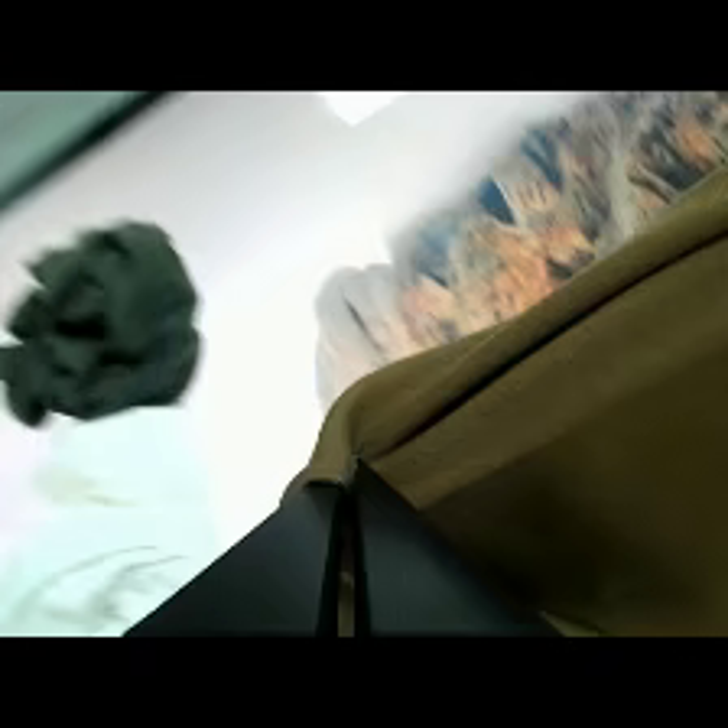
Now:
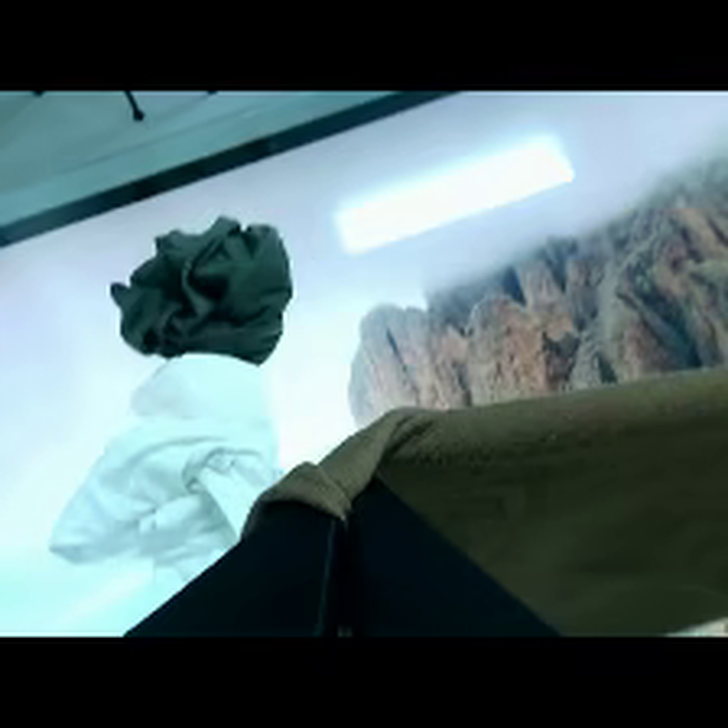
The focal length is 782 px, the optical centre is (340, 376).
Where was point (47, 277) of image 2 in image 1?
out of view
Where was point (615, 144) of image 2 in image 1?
out of view
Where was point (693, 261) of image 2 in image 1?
out of view
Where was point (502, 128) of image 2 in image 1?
out of view
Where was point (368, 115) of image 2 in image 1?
out of view
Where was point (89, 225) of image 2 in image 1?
out of view
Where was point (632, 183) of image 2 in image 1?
out of view
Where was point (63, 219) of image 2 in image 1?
out of view
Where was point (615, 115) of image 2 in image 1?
out of view
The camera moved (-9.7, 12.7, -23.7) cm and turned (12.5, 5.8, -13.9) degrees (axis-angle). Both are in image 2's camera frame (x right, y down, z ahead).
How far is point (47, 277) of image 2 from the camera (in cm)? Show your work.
In image 1: out of view, so can't triangulate
Estimated depth ≈ 104.7 cm
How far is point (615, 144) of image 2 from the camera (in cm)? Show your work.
In image 1: out of view, so can't triangulate
Estimated depth ≈ 95.0 cm
